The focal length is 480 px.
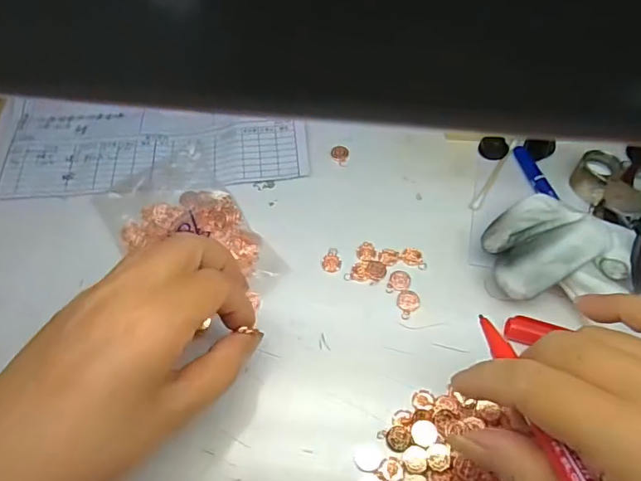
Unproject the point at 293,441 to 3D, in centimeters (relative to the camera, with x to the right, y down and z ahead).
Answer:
(-1.3, 9.8, 23.4)

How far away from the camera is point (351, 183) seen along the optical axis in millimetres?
320

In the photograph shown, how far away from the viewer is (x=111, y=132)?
1.106ft

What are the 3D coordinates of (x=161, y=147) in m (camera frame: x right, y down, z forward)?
(-0.110, -0.065, 0.332)

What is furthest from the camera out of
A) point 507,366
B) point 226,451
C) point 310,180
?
point 310,180

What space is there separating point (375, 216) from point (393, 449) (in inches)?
5.48

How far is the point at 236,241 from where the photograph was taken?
0.939ft

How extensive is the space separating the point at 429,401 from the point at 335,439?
0.168 ft

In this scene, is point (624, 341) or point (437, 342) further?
point (437, 342)

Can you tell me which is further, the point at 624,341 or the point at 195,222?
the point at 195,222

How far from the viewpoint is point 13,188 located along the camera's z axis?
30.8 centimetres

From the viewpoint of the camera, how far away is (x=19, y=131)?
1.100 ft

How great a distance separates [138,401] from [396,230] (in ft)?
0.60

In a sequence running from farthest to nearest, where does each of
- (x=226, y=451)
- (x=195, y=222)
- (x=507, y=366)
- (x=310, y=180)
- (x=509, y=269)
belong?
1. (x=310, y=180)
2. (x=195, y=222)
3. (x=509, y=269)
4. (x=226, y=451)
5. (x=507, y=366)

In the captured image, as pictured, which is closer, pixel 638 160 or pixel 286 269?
pixel 286 269

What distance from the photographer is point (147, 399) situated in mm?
176

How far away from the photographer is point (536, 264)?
25.7 centimetres

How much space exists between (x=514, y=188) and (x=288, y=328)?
6.76 inches

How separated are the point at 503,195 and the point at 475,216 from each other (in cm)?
2.5

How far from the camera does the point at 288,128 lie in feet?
1.09

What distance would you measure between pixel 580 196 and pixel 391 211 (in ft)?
0.41

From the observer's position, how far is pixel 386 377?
252mm

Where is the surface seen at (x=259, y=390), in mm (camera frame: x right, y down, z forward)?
(-31, 77, 247)
